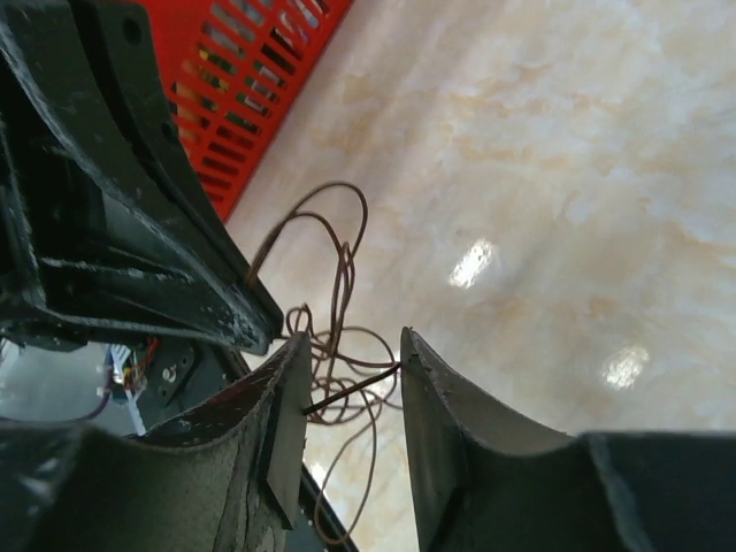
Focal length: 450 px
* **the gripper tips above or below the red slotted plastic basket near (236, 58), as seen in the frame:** below
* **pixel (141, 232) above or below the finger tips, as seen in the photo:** above
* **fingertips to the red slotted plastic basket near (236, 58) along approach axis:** 0.281 meters
